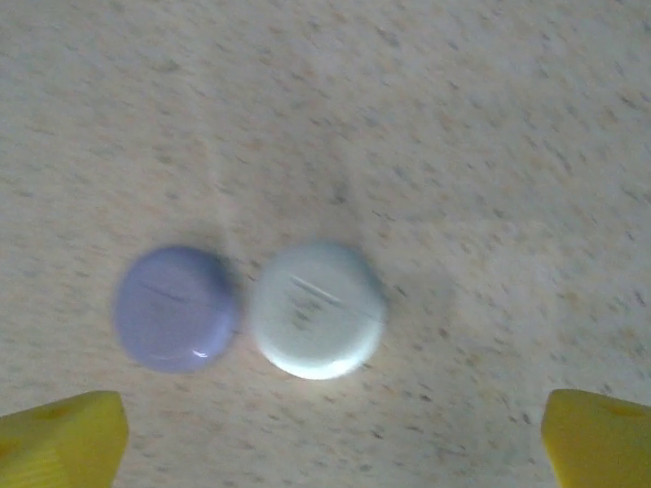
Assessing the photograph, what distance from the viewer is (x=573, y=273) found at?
154 millimetres

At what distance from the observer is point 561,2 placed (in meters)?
0.169

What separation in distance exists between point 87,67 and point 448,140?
0.575ft

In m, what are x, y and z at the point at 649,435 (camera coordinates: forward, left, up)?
(0.067, -0.052, -0.031)

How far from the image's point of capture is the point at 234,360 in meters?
0.173

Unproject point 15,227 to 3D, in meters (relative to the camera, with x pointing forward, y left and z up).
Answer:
(0.204, 0.148, 0.008)

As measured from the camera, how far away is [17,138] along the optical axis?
8.35 inches

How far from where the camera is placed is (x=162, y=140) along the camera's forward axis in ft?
0.641

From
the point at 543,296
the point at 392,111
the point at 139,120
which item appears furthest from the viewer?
the point at 139,120

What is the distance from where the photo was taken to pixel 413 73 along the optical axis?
177 millimetres

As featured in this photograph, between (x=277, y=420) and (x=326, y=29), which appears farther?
(x=326, y=29)

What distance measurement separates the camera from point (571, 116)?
162 millimetres

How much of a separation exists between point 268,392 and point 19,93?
19.4 cm

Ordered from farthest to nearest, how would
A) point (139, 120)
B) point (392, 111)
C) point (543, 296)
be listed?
point (139, 120) > point (392, 111) > point (543, 296)

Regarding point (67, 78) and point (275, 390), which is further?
point (67, 78)

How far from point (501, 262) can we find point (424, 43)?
0.310 feet

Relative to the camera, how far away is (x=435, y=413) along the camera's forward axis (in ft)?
0.510

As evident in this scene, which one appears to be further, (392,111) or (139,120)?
(139,120)

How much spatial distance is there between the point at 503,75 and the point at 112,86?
17.5cm

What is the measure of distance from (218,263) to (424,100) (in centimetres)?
10.6

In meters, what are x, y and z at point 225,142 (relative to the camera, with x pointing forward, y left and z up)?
(0.189, 0.044, 0.044)

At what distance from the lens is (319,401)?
0.539ft

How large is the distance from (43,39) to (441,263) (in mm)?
224
